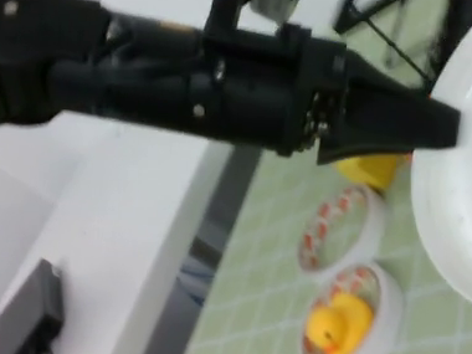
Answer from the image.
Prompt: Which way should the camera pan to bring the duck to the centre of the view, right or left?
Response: Right

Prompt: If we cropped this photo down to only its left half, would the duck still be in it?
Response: No

